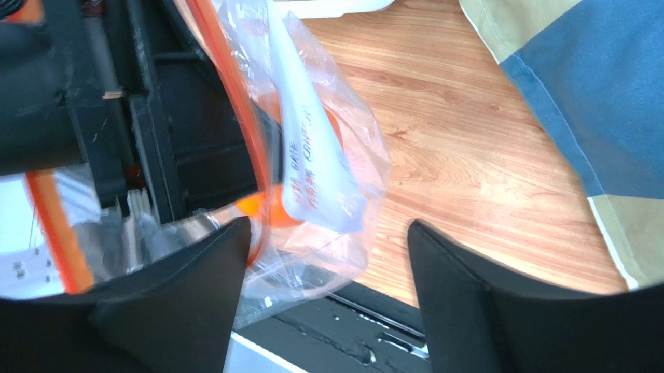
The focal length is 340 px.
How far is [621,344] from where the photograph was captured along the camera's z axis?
0.043m

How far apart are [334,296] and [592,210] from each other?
12.56 inches

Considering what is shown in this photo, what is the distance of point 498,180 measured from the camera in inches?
15.11

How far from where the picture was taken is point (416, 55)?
40.4 centimetres

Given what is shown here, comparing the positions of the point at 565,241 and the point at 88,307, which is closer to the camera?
the point at 88,307

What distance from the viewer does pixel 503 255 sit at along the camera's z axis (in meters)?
0.388

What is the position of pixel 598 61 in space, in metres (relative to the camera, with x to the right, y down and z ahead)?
(0.206, -0.094, 0.251)

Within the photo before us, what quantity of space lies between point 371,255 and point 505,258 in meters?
0.159

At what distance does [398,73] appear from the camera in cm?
41.4

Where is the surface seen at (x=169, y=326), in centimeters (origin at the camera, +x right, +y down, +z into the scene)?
(-3.6, 3.2, 7.6)

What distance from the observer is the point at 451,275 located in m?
0.093

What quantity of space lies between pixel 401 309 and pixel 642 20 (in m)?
0.373

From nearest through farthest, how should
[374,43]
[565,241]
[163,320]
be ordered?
[163,320], [565,241], [374,43]

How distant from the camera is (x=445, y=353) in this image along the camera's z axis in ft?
0.324

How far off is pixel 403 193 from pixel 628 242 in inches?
8.76

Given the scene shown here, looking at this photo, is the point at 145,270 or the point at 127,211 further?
the point at 127,211

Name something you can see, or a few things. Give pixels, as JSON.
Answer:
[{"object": "white label", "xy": [312, 155]}, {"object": "bag", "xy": [328, 233]}]

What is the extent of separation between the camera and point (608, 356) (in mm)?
45
